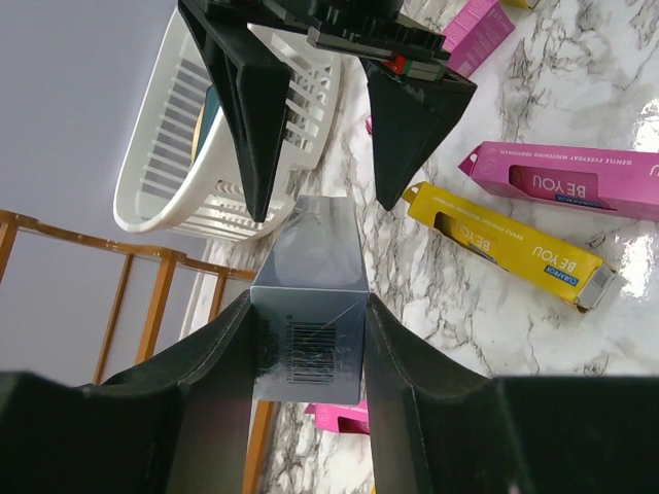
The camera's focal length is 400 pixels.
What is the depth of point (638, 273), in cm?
26.1
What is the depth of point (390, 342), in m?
0.095
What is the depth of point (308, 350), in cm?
13.1
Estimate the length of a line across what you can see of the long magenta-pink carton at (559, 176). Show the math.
True span ≈ 4.4 cm
Endpoints: (558, 204), (562, 146)
Span in pixels = √((562 − 558)² + (204 − 146)²) = 58 px
